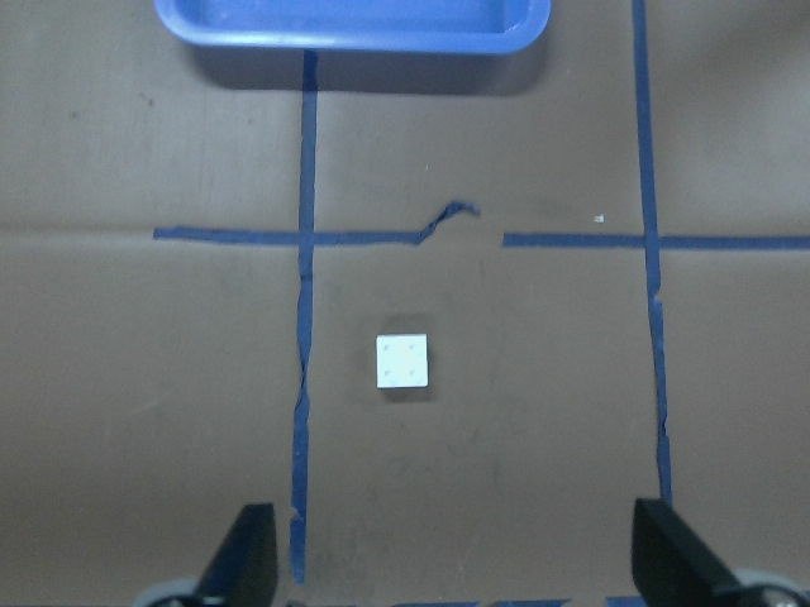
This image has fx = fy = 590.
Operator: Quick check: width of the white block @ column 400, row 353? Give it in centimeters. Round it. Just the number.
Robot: 3
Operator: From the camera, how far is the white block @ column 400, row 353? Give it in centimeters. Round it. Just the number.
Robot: 37
